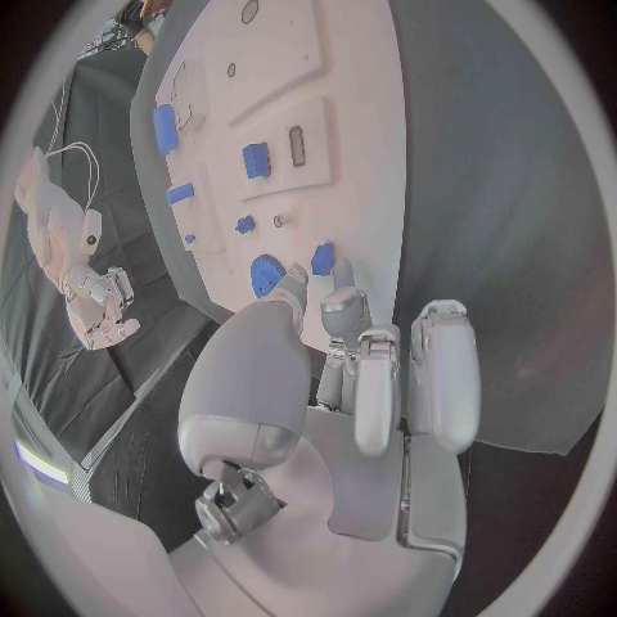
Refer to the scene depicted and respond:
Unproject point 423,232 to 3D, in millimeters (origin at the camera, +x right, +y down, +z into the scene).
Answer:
(82, -46, 106)

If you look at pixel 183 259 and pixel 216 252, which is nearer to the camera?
pixel 216 252

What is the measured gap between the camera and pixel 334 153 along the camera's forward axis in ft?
0.347

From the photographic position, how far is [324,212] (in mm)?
135

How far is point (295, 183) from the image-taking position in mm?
126

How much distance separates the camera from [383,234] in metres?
0.118

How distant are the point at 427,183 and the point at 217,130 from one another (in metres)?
0.210

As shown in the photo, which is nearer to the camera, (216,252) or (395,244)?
(395,244)

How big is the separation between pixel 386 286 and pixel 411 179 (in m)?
0.070

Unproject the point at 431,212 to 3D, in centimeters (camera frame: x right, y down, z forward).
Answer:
(8.4, -5.5, 9.7)

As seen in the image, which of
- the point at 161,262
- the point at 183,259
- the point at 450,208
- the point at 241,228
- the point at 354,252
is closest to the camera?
the point at 450,208

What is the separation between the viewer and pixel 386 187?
101 mm

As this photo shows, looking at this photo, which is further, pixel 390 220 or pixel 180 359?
pixel 180 359

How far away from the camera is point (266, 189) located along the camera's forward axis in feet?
0.468

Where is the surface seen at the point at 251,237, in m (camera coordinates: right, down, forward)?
(-0.073, -0.072, 0.196)

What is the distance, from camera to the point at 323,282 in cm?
17.2

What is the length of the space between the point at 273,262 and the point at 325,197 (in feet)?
0.283

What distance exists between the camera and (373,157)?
0.095 m

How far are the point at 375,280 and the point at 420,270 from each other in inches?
1.50

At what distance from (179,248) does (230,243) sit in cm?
27.5

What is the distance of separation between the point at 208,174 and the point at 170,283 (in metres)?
1.106

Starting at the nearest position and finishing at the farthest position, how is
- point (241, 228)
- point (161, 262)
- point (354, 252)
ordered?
point (354, 252) → point (241, 228) → point (161, 262)

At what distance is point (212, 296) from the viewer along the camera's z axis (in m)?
0.354
